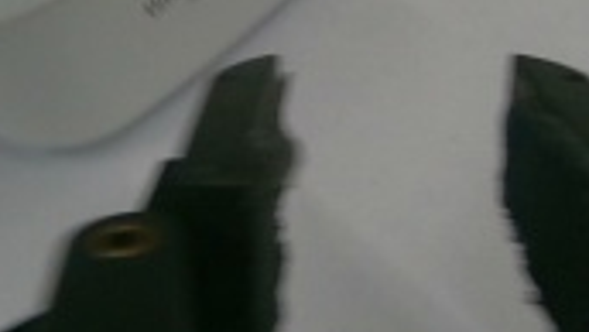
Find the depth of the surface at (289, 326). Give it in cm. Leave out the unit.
15.5
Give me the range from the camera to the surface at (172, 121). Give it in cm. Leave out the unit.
17.8
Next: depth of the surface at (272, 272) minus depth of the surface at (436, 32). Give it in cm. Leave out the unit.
-9.6
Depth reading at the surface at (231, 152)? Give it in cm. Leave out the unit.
8.1
